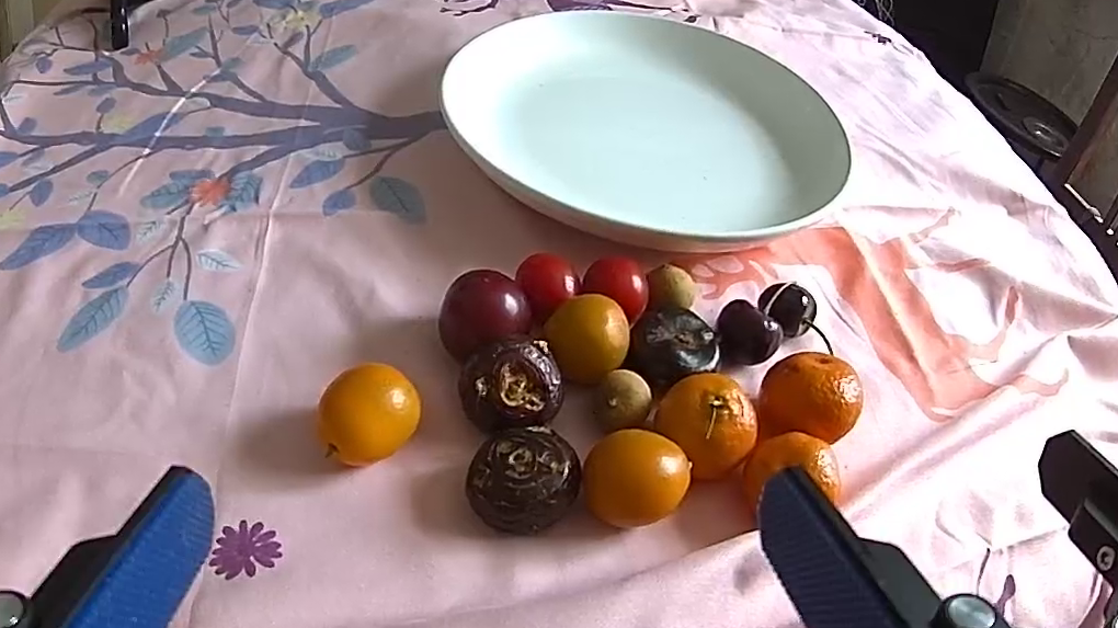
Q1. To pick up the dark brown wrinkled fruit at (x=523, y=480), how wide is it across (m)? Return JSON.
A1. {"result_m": 0.040}

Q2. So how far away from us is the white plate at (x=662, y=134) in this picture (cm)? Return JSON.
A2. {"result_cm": 41.0}

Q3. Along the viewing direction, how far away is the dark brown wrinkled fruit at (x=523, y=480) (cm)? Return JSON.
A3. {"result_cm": 22.4}

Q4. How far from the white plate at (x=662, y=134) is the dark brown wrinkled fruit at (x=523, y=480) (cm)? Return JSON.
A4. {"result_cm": 26.5}

